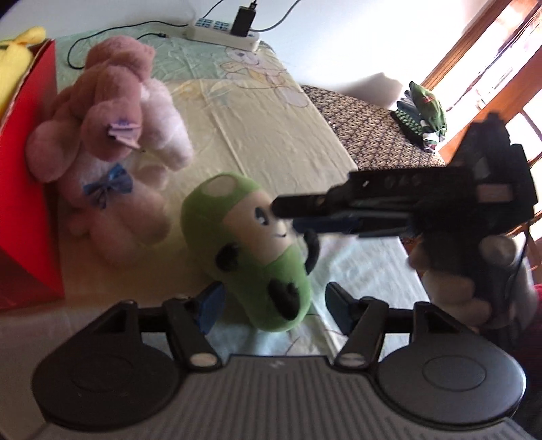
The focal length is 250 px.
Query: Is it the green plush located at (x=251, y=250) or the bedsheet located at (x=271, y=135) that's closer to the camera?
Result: green plush
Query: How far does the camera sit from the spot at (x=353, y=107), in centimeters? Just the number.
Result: 82
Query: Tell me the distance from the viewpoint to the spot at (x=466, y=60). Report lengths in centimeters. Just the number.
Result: 79
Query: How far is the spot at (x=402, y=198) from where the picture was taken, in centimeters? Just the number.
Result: 13
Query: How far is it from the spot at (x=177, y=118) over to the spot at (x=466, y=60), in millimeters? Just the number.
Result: 1402
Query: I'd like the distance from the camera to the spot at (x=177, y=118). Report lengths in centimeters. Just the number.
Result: 19
